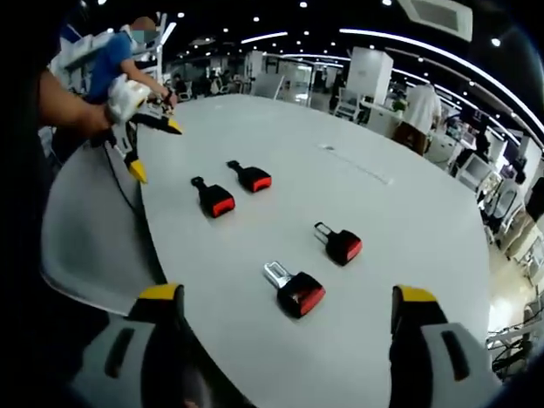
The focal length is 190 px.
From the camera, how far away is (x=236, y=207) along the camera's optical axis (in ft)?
1.151

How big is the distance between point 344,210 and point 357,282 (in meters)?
0.165

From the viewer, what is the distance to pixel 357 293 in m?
0.224

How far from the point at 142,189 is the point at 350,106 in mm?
3098

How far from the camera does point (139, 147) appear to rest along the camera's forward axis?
1.901ft

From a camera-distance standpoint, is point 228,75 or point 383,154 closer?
point 383,154

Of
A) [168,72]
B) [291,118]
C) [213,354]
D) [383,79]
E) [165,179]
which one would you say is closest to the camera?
[213,354]

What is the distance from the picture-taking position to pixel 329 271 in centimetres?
25.4

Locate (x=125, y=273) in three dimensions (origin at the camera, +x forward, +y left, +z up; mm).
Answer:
(222, 248, -114)

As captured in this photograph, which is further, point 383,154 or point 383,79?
point 383,79

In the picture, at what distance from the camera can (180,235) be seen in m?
0.286

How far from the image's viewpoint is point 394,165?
1.930 ft

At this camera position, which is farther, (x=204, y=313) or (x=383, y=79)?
(x=383, y=79)

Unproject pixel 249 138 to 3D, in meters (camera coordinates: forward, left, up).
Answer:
(0.639, 0.082, 0.239)

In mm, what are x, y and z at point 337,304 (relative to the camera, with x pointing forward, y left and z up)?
(212, -88, -136)

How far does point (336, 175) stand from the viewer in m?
0.470

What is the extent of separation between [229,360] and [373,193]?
1.517 ft

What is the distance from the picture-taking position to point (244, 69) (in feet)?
14.156

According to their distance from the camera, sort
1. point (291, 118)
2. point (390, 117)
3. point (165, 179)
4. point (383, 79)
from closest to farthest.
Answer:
point (165, 179)
point (291, 118)
point (390, 117)
point (383, 79)

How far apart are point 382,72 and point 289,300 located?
169.88 inches

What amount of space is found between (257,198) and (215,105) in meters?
1.112

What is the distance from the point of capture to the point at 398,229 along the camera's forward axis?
1.075 feet

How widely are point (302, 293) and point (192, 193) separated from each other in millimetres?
303
